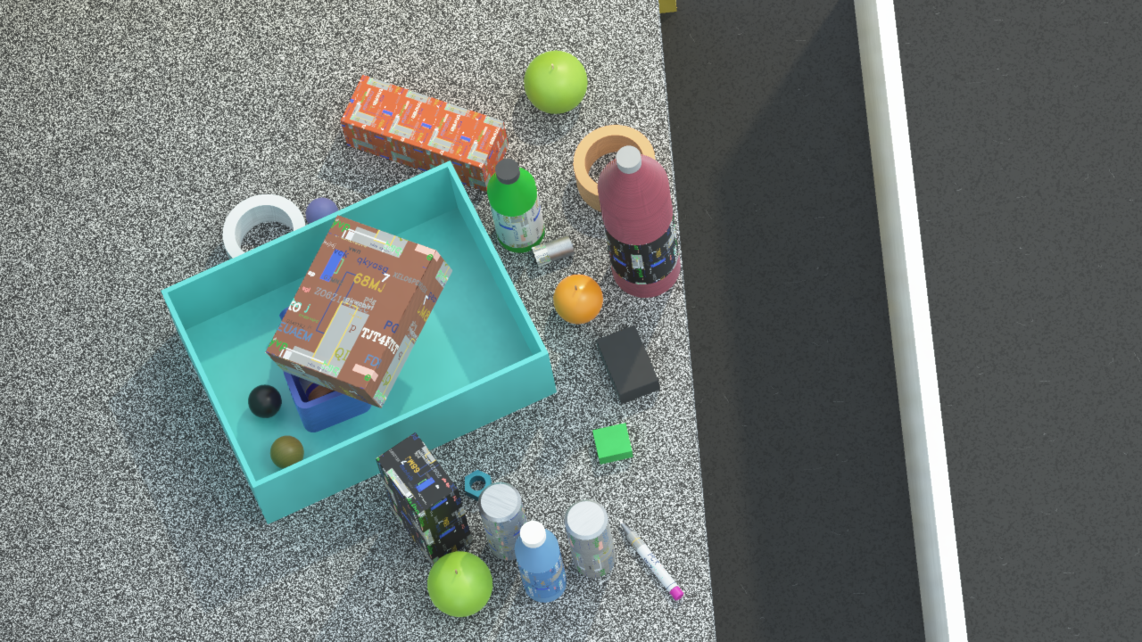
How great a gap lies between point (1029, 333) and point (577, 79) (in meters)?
0.978

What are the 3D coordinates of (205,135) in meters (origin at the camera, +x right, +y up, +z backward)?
(-0.477, 0.242, -5.679)

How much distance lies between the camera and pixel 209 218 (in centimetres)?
562.7

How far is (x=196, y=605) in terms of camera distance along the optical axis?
5403mm

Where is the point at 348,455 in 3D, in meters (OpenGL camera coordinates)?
(-0.275, -0.166, -5.371)

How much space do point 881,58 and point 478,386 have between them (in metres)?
0.648

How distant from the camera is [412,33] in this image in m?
5.716

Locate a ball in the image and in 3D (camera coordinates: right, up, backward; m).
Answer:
(286,451), at (-0.355, -0.163, -5.432)

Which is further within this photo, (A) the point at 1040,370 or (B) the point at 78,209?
(A) the point at 1040,370

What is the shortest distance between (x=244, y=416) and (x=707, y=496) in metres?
0.923

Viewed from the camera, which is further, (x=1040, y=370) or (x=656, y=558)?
(x=1040, y=370)

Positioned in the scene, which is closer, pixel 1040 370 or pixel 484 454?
pixel 484 454

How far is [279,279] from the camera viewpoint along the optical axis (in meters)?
5.555

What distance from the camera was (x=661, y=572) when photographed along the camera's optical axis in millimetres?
5354

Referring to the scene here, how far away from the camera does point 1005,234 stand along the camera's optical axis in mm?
6317

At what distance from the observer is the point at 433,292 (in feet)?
17.704

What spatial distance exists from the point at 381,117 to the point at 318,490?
0.507 m

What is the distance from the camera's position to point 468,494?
542.4cm
